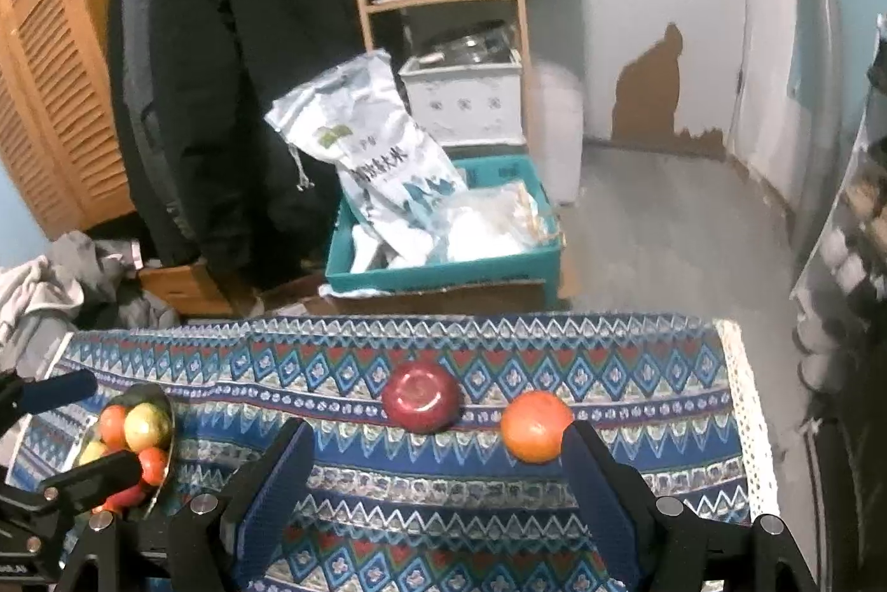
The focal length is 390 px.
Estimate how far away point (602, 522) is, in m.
0.08
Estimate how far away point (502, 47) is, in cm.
64.6
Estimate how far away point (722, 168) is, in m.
1.24
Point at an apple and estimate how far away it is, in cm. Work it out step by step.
Pixel: (421, 396)
Edges: (381, 394), (460, 399)
Apparent size = √((460 - 381)² + (399 - 394)²) = 79 px
Physical size ≈ 7.1 cm
Distance = focal length × physical size / apparent size = 390 × 7.1 / 79 = 35.1 cm
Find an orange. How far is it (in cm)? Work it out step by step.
Pixel: (535, 422)
Edges: (520, 459), (548, 392)
Apparent size = √((548 - 520)² + (459 - 392)²) = 73 px
Physical size ≈ 6.2 cm
Distance = focal length × physical size / apparent size = 390 × 6.2 / 73 = 33.1 cm
